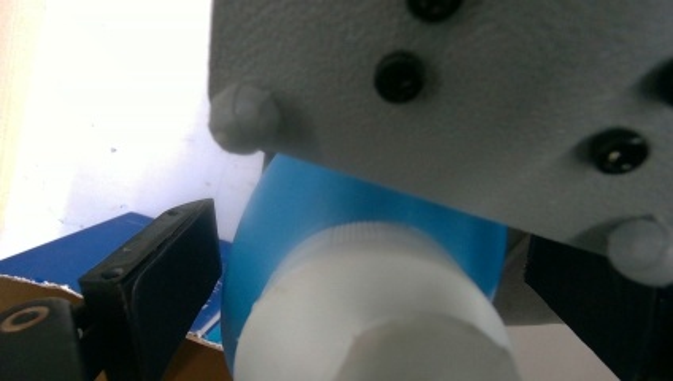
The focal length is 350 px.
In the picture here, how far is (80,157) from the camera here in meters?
0.36

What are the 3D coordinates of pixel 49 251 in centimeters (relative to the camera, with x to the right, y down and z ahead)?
(-21.0, 4.4, 25.0)

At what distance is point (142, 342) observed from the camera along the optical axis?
0.07 metres

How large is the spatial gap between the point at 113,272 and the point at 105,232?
0.29m

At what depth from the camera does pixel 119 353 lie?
0.07m

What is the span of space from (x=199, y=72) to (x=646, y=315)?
0.37 m

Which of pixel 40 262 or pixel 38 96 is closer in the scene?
pixel 40 262

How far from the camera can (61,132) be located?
35.1 centimetres

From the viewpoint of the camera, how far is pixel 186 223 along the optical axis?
87 mm

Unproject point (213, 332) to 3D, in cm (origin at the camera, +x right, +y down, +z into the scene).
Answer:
(-8.0, 9.2, 22.3)

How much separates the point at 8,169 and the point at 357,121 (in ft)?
1.52

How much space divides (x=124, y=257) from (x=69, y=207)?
383 mm

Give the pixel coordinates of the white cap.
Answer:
[373, 316]

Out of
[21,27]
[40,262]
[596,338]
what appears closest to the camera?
[596,338]

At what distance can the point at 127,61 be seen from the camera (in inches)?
13.30

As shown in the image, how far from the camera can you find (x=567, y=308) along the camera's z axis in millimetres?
80

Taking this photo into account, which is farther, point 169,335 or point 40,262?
point 40,262

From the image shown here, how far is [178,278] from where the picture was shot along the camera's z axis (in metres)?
0.08
